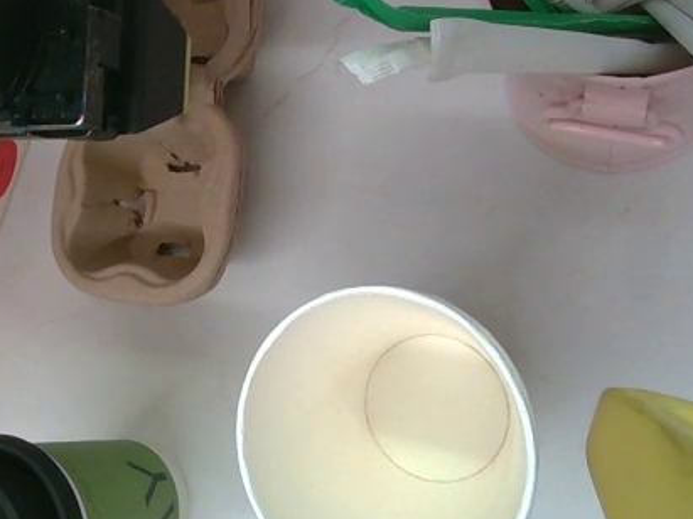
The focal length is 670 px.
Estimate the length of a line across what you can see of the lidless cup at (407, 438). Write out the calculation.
True size ≈ 8.8 cm
Opposite edges: (236, 438), (535, 438)
Size in the image = 535 − 236 = 299 px
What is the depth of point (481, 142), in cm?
32.1
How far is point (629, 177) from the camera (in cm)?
29.0
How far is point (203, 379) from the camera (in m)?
0.356
